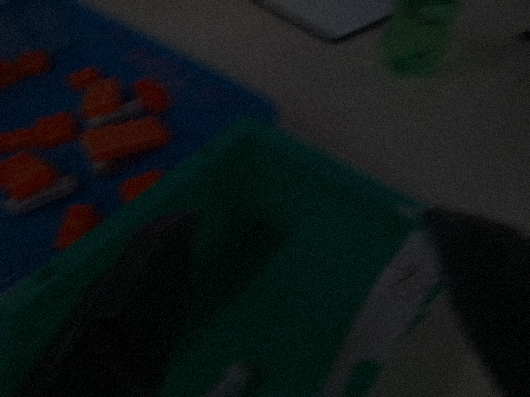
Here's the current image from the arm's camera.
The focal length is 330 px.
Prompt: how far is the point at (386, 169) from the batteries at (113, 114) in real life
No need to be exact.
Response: approx. 25 cm

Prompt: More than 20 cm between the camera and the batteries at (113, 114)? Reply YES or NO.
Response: YES

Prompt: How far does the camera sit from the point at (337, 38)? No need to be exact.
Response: approx. 39 cm

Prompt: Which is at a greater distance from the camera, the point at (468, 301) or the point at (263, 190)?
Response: the point at (263, 190)

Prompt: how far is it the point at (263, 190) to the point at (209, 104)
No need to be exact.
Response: approx. 10 cm

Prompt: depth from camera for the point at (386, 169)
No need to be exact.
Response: approx. 27 cm

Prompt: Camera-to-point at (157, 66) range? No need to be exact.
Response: approx. 28 cm

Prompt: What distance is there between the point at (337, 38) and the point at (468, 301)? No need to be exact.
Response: approx. 38 cm

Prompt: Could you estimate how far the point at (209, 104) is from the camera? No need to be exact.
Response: approx. 26 cm

